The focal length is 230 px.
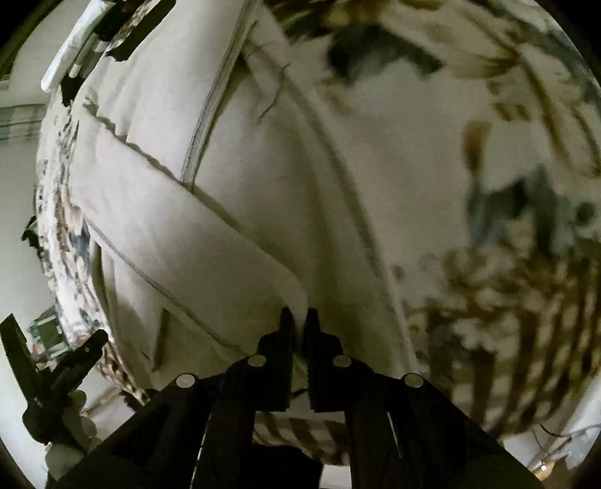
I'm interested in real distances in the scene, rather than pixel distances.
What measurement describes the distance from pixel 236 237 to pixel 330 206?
6.5cm

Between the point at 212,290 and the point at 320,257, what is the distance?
3.28 inches

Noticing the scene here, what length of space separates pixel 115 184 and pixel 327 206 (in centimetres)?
20.6

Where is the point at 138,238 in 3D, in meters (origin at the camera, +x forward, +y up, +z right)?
(0.171, 0.013, -0.144)

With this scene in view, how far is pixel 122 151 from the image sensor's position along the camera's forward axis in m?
0.16

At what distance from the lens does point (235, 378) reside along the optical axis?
0.07 metres

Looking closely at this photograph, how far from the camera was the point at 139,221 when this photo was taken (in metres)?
0.17

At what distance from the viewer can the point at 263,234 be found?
154 millimetres

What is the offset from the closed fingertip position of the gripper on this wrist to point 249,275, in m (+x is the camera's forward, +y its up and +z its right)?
(0.022, 0.021, -0.034)

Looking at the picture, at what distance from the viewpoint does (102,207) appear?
0.18 m

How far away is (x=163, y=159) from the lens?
0.515ft

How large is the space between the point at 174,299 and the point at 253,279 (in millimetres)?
80

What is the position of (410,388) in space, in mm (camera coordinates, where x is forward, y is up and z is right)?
(61, -46, 38)

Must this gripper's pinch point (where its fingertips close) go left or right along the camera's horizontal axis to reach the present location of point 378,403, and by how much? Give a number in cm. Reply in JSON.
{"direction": "right", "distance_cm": 2.3}

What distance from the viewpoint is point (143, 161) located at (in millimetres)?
158

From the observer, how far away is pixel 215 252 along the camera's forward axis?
0.510 feet

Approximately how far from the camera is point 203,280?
162mm

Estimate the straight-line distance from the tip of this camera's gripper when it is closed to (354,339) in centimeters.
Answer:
5.1

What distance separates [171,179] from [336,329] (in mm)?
168

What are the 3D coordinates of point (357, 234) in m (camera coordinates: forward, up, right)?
(0.138, 0.012, 0.037)

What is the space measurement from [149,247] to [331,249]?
0.494 ft

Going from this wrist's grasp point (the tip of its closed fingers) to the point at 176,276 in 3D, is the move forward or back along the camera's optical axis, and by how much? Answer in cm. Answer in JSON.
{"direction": "forward", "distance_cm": 3.8}
